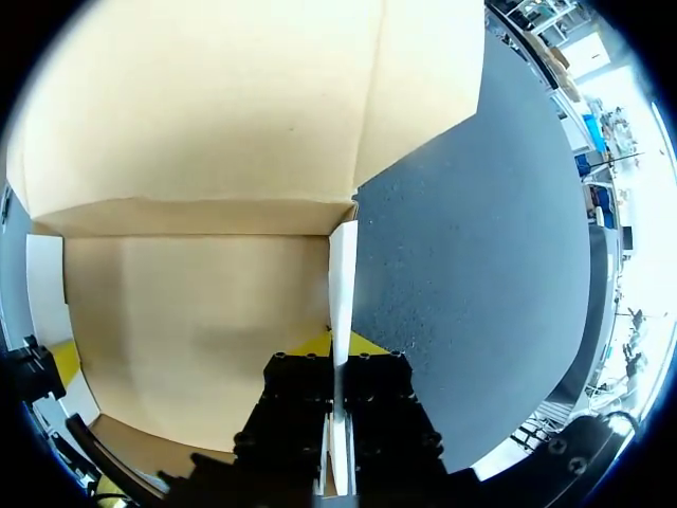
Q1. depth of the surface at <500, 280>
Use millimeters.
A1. 136 mm

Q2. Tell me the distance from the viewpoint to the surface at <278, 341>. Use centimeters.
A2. 11.1 cm

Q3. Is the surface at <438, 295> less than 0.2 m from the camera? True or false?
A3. True

